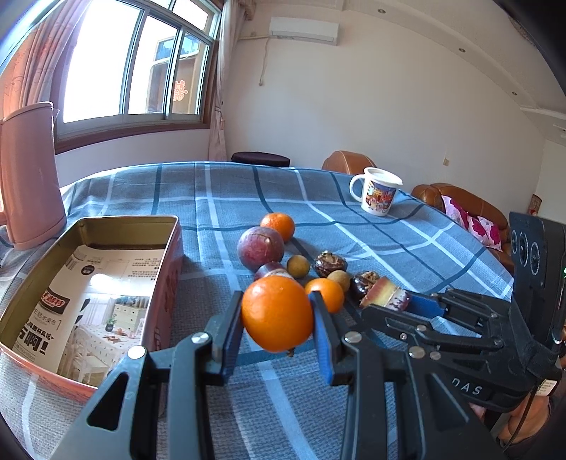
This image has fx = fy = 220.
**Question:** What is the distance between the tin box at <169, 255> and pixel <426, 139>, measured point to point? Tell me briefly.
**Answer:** roughly 299.3 cm

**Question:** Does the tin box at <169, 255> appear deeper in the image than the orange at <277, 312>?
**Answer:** yes

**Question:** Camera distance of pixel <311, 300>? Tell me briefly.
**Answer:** The depth is 11.0 cm.

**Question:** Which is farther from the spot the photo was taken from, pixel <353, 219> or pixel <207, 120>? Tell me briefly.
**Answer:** The more distant is pixel <207, 120>.

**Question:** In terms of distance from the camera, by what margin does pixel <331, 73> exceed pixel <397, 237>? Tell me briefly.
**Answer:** It's 147.0 cm deeper.

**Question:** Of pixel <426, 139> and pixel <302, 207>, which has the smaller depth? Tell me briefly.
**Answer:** It looks like pixel <302, 207> is nearer.

